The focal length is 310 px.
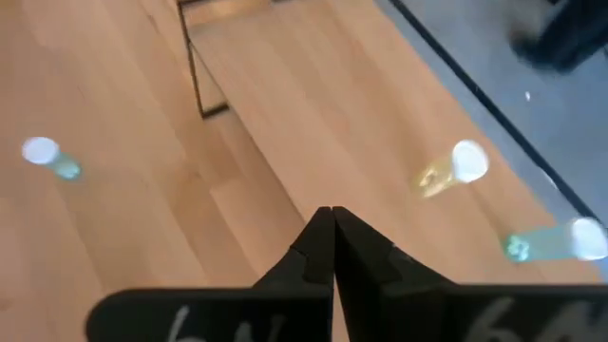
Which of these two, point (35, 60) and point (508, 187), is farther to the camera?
point (35, 60)

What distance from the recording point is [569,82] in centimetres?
189.9

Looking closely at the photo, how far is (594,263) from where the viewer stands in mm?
270

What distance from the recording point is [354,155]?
26.5 cm

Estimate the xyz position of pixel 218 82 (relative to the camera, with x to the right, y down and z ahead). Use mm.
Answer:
(-74, -77, 265)

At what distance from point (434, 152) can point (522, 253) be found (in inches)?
4.32

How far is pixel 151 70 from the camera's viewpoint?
0.42 m

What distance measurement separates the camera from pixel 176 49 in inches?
17.38

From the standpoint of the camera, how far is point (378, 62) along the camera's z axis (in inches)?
12.09

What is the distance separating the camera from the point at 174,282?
33.6cm

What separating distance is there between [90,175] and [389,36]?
0.37m

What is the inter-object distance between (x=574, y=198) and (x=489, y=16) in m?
1.22

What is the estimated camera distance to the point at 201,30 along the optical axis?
28.1cm

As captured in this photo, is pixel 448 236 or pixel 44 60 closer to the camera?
pixel 448 236

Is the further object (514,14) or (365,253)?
(514,14)

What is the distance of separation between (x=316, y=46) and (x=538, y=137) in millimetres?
1887

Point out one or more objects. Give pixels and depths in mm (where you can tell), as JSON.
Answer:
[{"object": "yellowish bottle", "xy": [455, 169], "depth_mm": 209}, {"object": "shelf post", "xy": [196, 80]}]

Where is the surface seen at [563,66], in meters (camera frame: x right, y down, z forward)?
(1.551, -0.621, 1.814)
